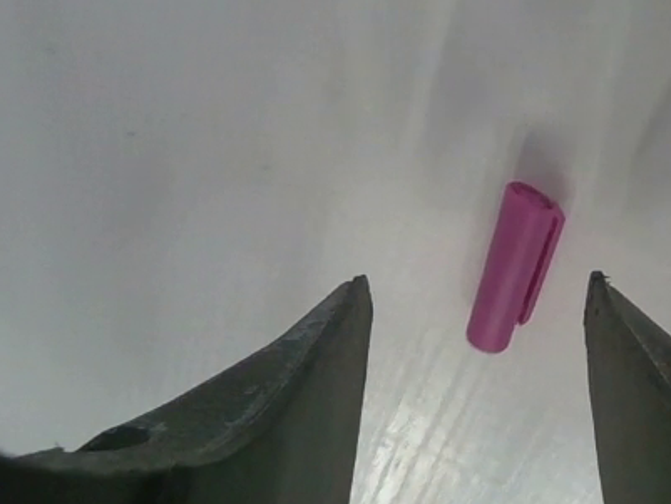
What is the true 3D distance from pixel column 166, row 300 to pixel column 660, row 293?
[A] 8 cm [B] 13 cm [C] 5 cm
B
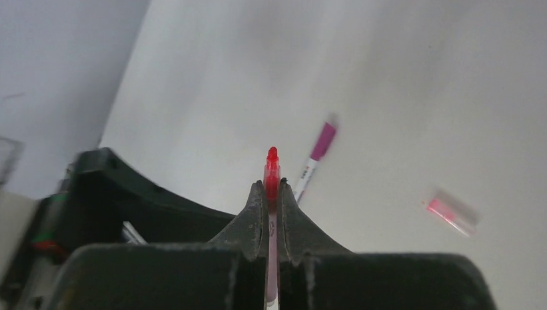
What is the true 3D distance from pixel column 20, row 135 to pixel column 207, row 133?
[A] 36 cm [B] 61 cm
A
